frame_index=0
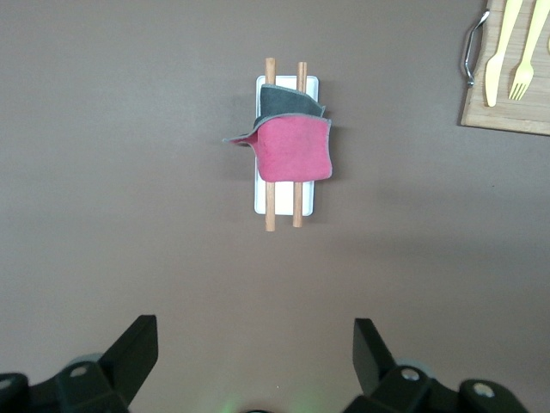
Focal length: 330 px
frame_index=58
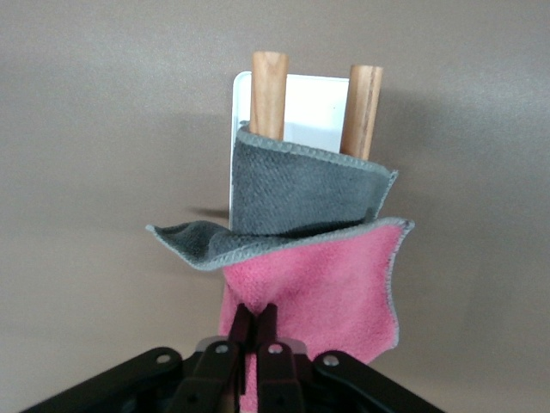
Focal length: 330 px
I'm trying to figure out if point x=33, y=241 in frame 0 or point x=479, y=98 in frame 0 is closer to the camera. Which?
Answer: point x=479, y=98 in frame 0
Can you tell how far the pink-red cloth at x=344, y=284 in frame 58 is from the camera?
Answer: 18.5 centimeters
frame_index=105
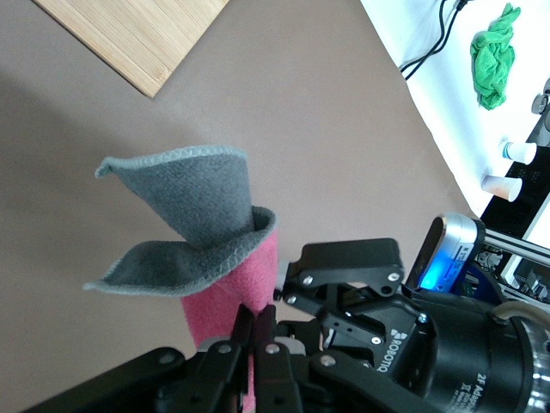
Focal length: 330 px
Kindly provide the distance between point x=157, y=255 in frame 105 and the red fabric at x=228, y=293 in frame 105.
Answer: 4.2 centimeters
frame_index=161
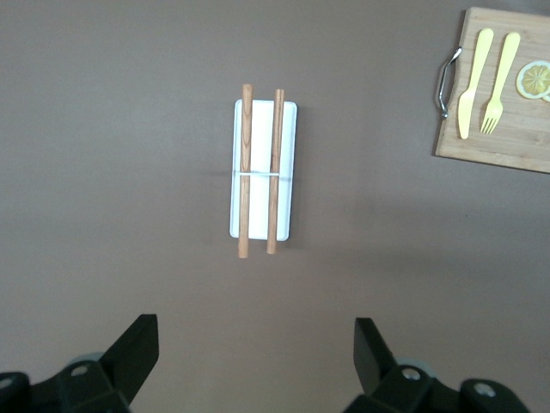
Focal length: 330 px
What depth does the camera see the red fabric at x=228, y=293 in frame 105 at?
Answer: 15.7 centimeters
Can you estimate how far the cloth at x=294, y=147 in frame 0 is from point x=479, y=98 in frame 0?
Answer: 33.1 centimeters
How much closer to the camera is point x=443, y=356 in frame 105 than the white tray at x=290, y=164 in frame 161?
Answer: 38.4 centimeters
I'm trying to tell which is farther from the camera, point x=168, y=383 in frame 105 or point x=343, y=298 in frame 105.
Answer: point x=343, y=298 in frame 105
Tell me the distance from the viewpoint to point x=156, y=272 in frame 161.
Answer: 62.1 centimeters
